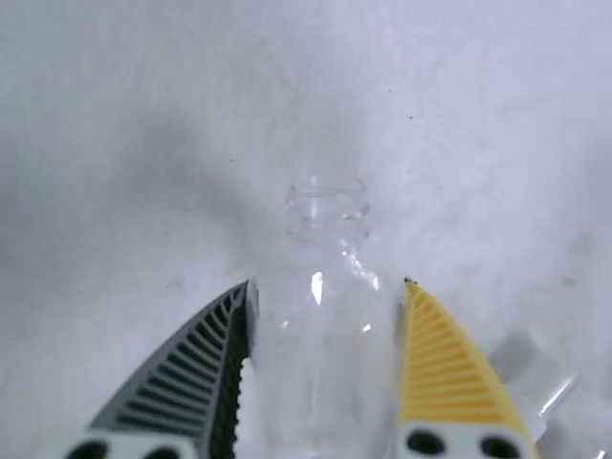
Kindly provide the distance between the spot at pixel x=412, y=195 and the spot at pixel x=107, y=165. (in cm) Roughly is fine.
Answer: 10 centimeters
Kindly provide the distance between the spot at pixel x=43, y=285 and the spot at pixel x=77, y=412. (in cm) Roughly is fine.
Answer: 4 centimeters
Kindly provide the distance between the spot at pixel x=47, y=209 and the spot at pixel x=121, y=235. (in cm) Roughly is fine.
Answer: 2 centimeters
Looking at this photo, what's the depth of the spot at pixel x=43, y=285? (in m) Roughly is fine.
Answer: 0.13 meters
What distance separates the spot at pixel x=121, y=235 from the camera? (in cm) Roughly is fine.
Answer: 14 centimeters
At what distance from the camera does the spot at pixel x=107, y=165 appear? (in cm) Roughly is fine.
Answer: 13 centimeters
